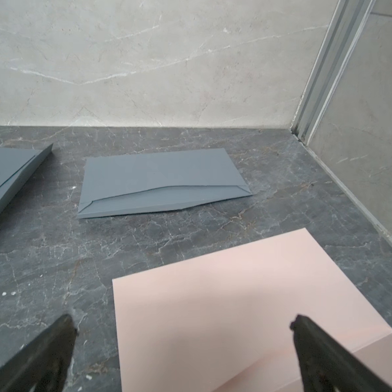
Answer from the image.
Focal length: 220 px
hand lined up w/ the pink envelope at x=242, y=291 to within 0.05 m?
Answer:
No
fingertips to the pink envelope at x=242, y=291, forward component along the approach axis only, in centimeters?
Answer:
Approximately 8.3 cm
